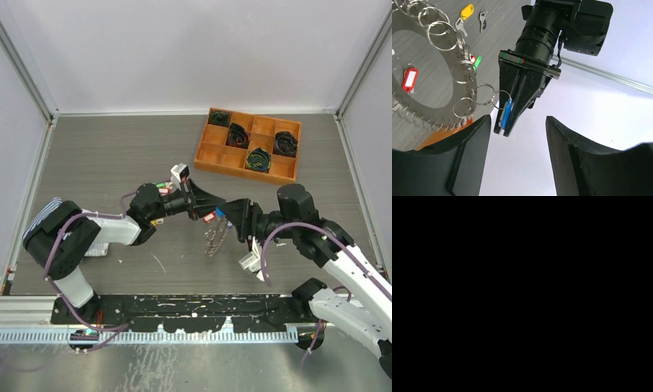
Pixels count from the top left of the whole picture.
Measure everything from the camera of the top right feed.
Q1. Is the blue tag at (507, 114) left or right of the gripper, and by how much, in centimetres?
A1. left 1.2 centimetres

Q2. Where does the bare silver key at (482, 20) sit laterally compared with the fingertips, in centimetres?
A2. left 10.0 centimetres

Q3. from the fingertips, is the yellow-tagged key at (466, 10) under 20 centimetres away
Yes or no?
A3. no

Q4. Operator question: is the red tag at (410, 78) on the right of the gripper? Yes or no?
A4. no

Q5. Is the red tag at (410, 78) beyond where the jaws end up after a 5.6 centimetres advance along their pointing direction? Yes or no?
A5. yes

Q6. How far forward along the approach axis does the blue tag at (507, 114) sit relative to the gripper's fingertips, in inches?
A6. about 0.7 inches

